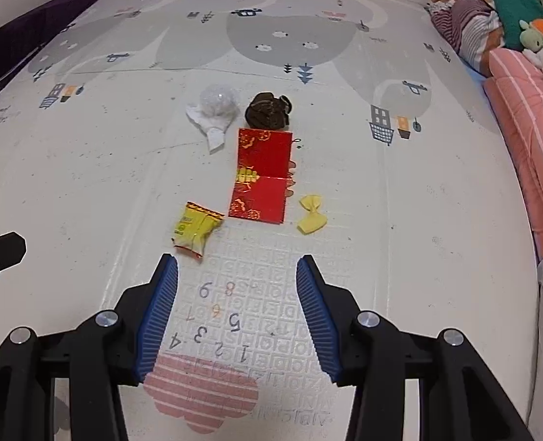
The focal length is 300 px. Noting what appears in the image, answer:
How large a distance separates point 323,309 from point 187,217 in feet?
1.250

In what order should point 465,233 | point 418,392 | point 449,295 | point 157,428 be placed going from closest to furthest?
1. point 157,428
2. point 418,392
3. point 449,295
4. point 465,233

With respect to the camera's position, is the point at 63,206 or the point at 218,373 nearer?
the point at 218,373

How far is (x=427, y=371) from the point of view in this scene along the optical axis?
0.236ft

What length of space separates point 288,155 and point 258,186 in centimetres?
7.1

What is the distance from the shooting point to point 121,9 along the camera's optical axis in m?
0.873

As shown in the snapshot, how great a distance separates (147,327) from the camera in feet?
0.265

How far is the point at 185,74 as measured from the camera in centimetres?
61.5

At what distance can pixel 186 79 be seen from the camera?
606mm

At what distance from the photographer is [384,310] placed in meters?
0.414

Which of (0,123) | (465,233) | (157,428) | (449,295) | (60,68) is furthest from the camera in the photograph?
(60,68)

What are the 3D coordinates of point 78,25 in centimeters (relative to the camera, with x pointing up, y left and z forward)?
(78.1, 77.1, 83.9)

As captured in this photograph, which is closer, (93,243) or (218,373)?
(218,373)

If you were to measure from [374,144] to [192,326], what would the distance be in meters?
0.454

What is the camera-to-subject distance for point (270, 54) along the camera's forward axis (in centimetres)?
68.0

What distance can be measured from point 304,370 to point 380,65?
2.380 ft

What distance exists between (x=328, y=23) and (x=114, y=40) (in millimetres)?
692

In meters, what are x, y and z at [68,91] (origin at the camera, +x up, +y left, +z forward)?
(0.329, 0.528, 0.600)

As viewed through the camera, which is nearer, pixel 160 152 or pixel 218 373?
pixel 218 373

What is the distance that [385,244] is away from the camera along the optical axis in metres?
0.461

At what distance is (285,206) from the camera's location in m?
0.484

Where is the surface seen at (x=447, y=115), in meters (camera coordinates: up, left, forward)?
(0.237, -0.439, 0.612)

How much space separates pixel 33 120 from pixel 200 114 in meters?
0.468
